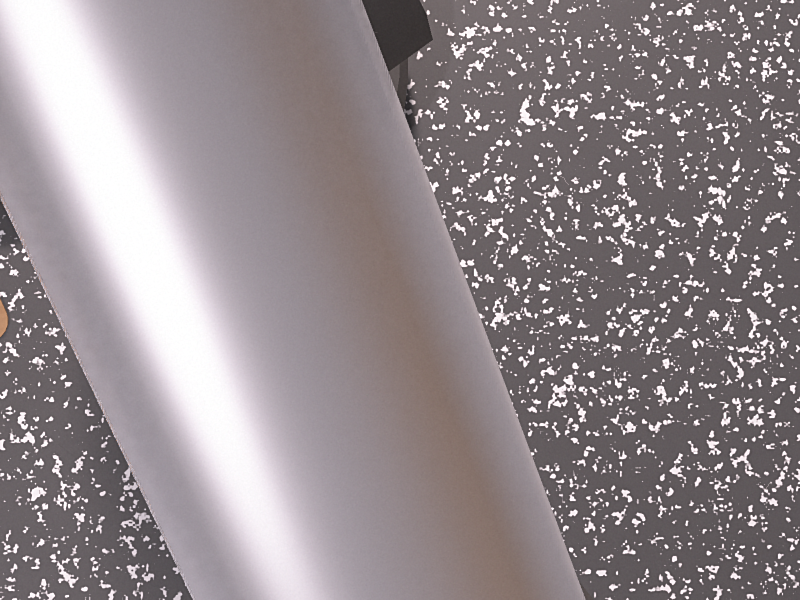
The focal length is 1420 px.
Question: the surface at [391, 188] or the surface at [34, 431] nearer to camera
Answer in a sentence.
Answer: The surface at [391, 188] is in front.

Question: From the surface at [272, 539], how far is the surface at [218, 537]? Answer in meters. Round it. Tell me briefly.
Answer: Around 0.01 m.

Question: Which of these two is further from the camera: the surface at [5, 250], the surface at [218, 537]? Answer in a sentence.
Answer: The more distant is the surface at [5, 250].

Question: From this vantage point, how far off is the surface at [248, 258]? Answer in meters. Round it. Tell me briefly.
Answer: Looks like 0.26 m.

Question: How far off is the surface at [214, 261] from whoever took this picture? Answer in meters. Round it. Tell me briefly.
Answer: Depth: 0.26 m.

